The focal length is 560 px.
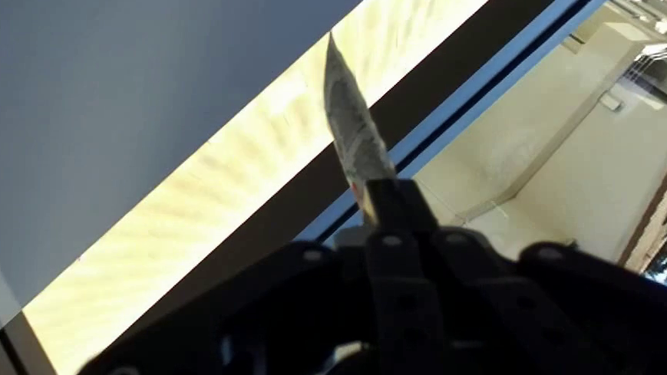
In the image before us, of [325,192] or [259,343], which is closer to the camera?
[259,343]

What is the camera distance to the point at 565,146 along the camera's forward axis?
438.4 cm

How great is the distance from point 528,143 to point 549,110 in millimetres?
296

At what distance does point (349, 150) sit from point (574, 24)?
0.48 metres

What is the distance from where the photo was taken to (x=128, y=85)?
0.32m

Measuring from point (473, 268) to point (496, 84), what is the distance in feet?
1.53

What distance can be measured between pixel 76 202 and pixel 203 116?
0.10 meters

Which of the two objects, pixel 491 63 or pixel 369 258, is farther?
pixel 491 63

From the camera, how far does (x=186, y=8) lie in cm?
30.9

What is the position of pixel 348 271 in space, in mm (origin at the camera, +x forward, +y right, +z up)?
(128, 3, -19)

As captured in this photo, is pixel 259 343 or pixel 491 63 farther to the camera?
pixel 491 63

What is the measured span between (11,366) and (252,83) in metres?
0.35

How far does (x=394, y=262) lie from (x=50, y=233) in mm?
317

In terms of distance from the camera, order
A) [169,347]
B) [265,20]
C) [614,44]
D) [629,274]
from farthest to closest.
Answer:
[614,44] → [265,20] → [629,274] → [169,347]

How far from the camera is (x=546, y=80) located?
4.16 m

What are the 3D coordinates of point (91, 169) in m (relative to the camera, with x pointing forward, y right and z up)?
(0.348, -0.155, 0.011)

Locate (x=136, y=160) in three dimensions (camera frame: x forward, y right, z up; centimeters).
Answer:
(37.0, -13.3, 1.8)

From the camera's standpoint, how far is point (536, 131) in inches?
168.45

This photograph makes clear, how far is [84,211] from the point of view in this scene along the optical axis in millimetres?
373

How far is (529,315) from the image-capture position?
0.323ft

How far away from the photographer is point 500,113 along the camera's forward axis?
442.5 centimetres

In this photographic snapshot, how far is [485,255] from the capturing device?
12.8 centimetres

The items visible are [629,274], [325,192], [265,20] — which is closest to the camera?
[629,274]
